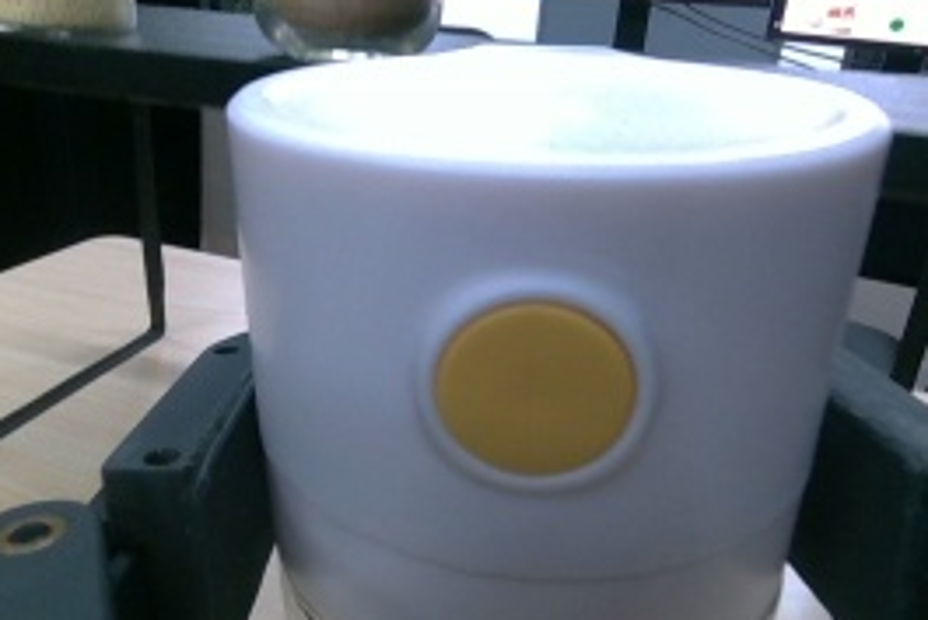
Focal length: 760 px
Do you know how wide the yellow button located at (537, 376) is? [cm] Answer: about 1.5 cm
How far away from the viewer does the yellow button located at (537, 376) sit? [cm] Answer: about 5.6 cm
